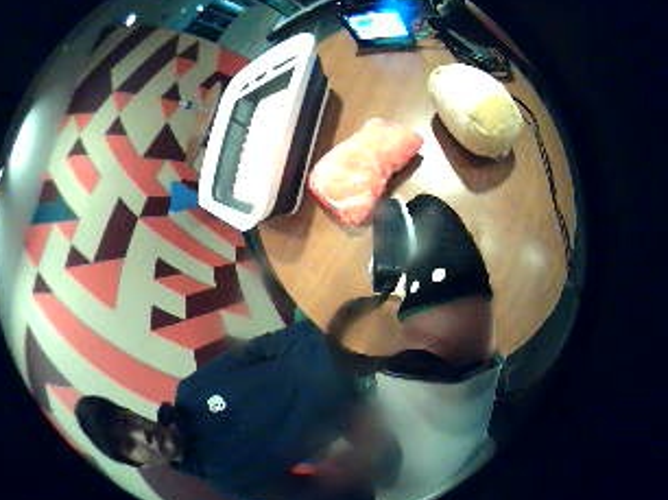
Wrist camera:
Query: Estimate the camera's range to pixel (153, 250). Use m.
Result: Around 1.045 m
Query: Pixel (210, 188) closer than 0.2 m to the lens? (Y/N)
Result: N
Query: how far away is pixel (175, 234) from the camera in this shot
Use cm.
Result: Around 135.5 cm
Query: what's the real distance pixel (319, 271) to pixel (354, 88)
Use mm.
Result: Around 371 mm
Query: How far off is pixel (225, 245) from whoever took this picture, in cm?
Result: Around 188.6 cm
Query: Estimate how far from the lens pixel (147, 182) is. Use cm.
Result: Around 111.6 cm
